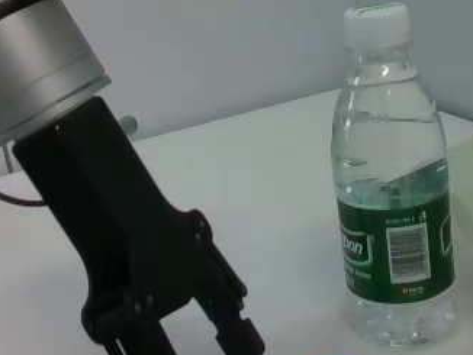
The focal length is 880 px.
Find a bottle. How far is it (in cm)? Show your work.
Location: (389, 138)
Endpoints: (374, 6), (407, 345)
Apparent span = sqrt((407 - 374)**2 + (345 - 6)**2) = 341 px
True span ~ 17.9 cm
Distance from the camera = focal length * true span / apparent span = 880 * 17.9 / 341 = 46.2 cm
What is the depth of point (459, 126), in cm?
81.5
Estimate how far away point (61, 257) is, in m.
0.635
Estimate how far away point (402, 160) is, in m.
0.437
